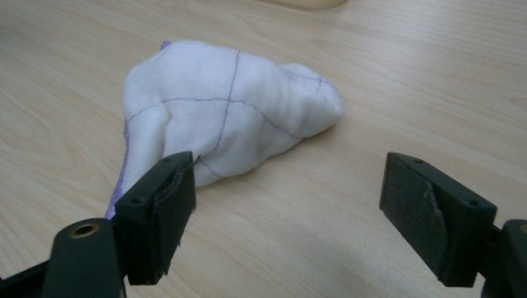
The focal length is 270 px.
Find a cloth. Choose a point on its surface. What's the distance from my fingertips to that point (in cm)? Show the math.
Where the fingertips would meet: pixel (284, 169), depth: about 11.2 cm
Cloth: pixel (225, 106), depth: about 13.8 cm
Forward = object depth - fingertip depth = 13.8 - 11.2 = 2.6 cm
Right of the fingertips: about -2.8 cm
Down from the fingertips: about -3.1 cm
Straight-line distance = sqrt(forward^2 + right^2 + down^2) = sqrt(2.6^2 + (-2.8)^2 + (-3.1)^2) = 4.9 cm
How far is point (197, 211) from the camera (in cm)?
15.4
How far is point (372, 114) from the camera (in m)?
0.179
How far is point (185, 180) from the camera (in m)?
0.086
